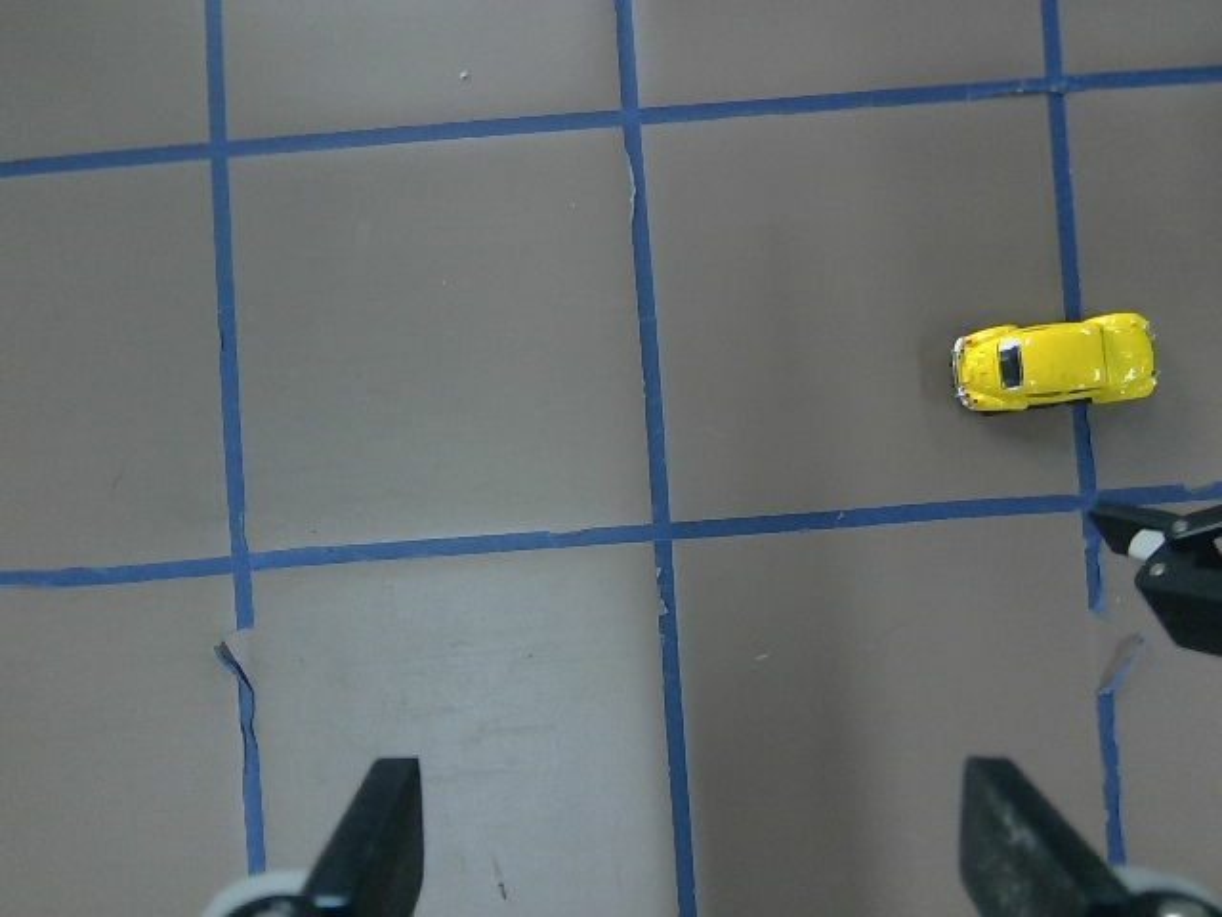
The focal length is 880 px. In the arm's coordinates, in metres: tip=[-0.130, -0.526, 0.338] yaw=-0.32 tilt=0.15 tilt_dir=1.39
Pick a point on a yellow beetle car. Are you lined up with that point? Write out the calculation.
Yellow beetle car: at (1096, 362)
Going straight down, the gripper lands at: (652, 586)
Offset right in the image ≈ 0.236 m
Offset up in the image ≈ 0.120 m
Image right, in the arm's axes = (cos(yaw), sin(yaw)) = (cos(-0.32), sin(-0.32)) = (0.949, -0.315)
Image up, in the arm's axes = (-sin(yaw), cos(yaw)) = (0.315, 0.949)
Move = offset right × image right + offset up × image up = 0.236 × (0.949, -0.315) + 0.120 × (0.315, 0.949) = (0.262, 0.040) m
Goal = tip + move = (-0.130, -0.526) + (0.262, 0.040) = (0.132, -0.486) m
Length of the move = √(0.262² + 0.040²) = 0.265 m
Lined up (within 0.02 m)? 0.265 ≥ 0.02, so no
